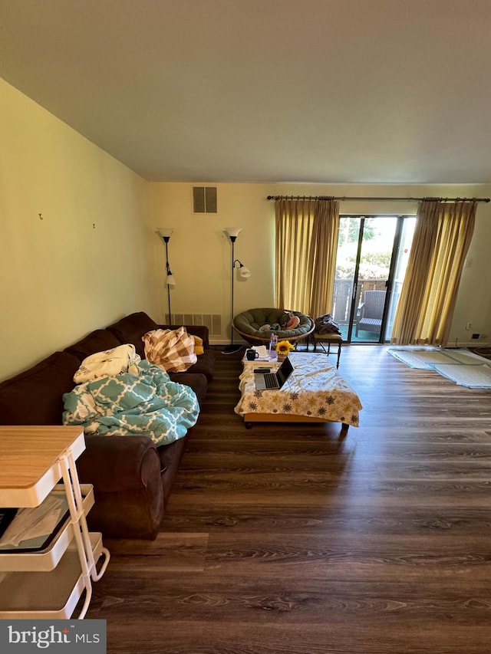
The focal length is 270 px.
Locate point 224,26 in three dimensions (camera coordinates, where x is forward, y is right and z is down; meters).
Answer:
(1.14, -0.09, -1.26)

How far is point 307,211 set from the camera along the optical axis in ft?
13.4

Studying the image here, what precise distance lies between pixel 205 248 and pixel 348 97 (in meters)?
2.90

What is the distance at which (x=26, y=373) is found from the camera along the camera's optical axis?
163cm

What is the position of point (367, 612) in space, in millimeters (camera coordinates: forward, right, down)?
(1233, 553, 1299)

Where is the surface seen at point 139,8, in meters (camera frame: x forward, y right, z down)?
(1.06, -0.41, -1.24)

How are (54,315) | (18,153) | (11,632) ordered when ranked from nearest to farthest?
(11,632) → (18,153) → (54,315)

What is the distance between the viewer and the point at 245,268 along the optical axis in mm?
4086

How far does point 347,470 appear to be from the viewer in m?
2.04

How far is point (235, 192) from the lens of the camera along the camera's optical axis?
13.4ft

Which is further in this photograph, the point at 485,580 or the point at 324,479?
the point at 324,479

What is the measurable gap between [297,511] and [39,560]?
52.2 inches

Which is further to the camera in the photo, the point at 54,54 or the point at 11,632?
the point at 54,54

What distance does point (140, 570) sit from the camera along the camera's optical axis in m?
1.37

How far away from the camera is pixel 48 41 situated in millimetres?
1235

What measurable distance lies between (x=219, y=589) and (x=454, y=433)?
7.76ft

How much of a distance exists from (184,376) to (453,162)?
12.0ft

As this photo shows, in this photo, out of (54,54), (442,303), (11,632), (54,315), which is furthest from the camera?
(442,303)

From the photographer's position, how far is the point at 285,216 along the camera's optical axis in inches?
161

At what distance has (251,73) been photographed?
146 centimetres

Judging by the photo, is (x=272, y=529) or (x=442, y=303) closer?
(x=272, y=529)

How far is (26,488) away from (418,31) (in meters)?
2.28

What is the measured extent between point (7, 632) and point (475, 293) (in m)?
6.06
